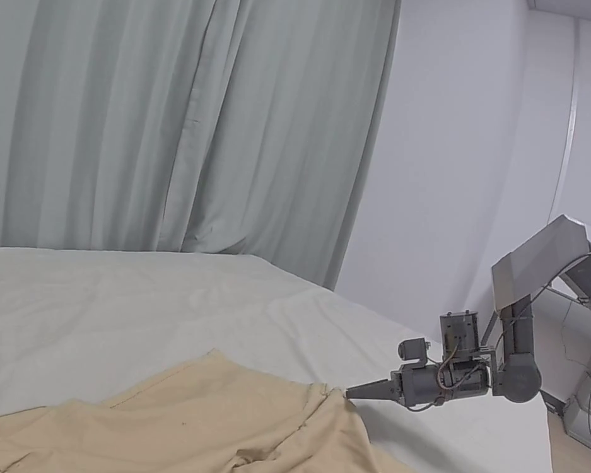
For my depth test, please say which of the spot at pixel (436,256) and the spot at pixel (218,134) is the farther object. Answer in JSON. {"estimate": "spot at pixel (436,256)"}
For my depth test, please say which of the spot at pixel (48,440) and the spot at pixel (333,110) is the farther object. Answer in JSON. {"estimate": "spot at pixel (333,110)"}
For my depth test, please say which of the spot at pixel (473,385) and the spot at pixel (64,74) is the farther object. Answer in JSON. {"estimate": "spot at pixel (64,74)"}
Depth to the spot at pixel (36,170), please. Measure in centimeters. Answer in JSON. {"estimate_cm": 88.7}
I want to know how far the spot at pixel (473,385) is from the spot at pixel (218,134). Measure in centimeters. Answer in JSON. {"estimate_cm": 134.9}
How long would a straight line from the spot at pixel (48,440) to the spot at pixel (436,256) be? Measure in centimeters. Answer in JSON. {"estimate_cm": 233.8}
